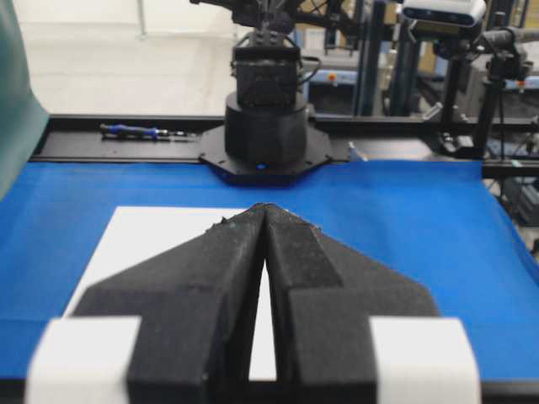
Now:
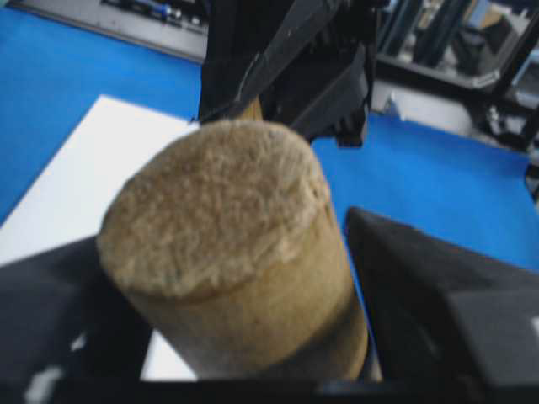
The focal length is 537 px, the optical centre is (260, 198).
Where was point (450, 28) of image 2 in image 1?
[410, 81]
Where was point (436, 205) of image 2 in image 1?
[409, 218]
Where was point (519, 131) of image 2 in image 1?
[471, 144]
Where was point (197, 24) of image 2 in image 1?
[182, 135]
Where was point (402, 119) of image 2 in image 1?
[365, 160]
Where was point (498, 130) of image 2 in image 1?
[452, 148]
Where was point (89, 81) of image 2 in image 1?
[106, 198]
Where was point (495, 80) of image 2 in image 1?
[439, 109]
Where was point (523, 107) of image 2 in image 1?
[470, 124]
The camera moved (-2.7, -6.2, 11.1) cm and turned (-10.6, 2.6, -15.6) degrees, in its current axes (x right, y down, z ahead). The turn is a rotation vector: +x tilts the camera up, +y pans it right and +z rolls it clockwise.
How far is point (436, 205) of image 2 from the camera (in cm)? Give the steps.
In image 1: (409, 218)
Lens distortion: small
Without the rotation = (409, 218) rotated by (10.6, -2.6, 15.6) degrees = (386, 156)
Shift in x = 386 - 436 = -50 px
Pixels from centre = 386 - 260 = 126 px
Depth = (focal length × move right - pixels from centre × move ahead) / shift = (537 × (-2.7) - 126 × 11.1) / (-50) = (-1449.9 - 1398.6) / (-50) = -2848.5 / (-50) = 57.0 cm
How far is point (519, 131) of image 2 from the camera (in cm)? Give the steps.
In image 1: (471, 144)
Lens distortion: small
Without the rotation = (471, 144) rotated by (10.6, -2.6, 15.6) degrees = (469, 101)
Shift in x = 469 - 519 = -50 px
Pixels from centre = 469 - 260 = 209 px
Depth = (focal length × move right - pixels from centre × move ahead) / shift = (537 × (-2.7) - 209 × 11.1) / (-50) = (-1449.9 - 2319.9) / (-50) = -3769.8 / (-50) = 75.4 cm
